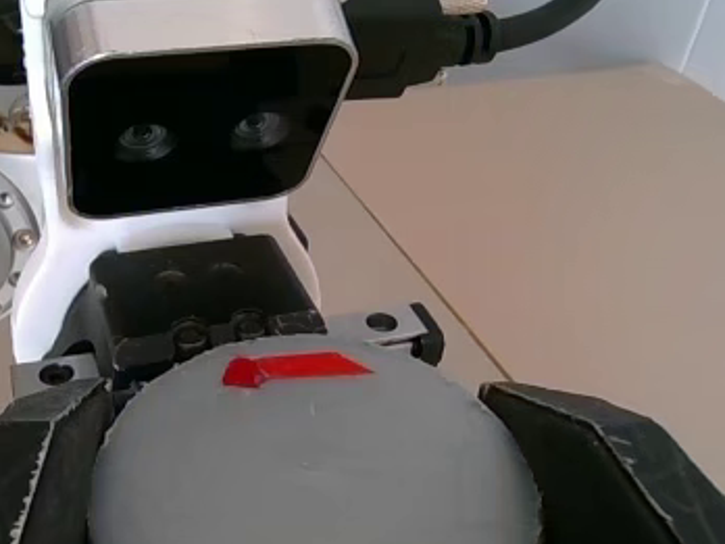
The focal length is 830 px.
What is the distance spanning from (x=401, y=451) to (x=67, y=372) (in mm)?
74

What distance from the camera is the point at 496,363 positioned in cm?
46.0

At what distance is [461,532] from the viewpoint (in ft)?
0.258

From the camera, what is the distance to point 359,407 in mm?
94

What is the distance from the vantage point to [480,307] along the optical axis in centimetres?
50.3

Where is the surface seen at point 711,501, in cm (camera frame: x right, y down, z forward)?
(2.8, 1.9, 7.0)

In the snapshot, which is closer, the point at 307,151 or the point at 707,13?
the point at 307,151

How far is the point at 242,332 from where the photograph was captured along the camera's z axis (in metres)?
0.136

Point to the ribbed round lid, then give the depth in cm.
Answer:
(315, 528), 7.7 cm

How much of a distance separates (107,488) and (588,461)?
0.047 m

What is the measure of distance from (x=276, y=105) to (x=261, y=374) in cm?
4.8

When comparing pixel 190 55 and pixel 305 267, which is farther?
pixel 305 267

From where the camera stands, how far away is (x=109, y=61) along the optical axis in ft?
0.353

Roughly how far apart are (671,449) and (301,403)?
38mm

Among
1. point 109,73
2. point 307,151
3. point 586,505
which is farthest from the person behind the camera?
point 307,151

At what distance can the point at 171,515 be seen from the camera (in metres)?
0.077

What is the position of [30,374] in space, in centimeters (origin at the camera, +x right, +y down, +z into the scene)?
(-5.7, 1.8, 13.6)

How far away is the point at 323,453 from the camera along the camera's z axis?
86mm
